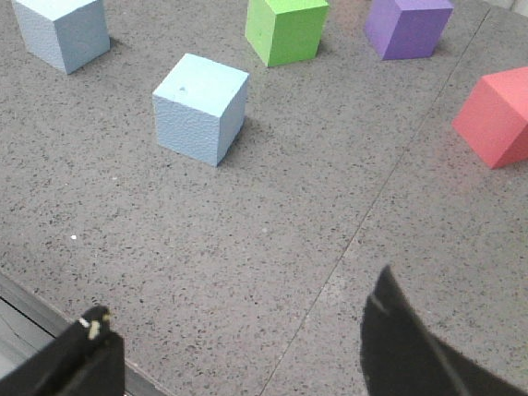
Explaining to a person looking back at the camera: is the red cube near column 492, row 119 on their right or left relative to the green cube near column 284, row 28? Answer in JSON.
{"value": "left"}
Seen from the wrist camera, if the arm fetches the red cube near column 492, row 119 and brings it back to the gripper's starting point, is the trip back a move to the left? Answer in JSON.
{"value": "yes"}
